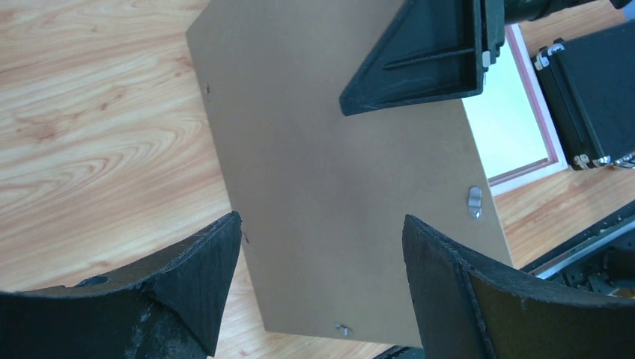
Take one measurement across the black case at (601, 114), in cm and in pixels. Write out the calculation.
Actual size ~ 20.7 cm
Edges: (582, 37), (614, 161)
Size in the image = sqrt((614 - 582)**2 + (161 - 37)**2) = 128 px
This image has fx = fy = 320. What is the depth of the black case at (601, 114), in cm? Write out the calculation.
Distance = focal length * actual size / size in the image = 320 * 20.7 / 128 = 51.8 cm
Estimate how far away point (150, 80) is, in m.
0.411
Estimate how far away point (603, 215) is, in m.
0.563
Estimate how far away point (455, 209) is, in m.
0.198
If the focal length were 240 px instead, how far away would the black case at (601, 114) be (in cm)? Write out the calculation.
Distance = focal length * actual size / size in the image = 240 * 20.7 / 128 = 38.8 cm
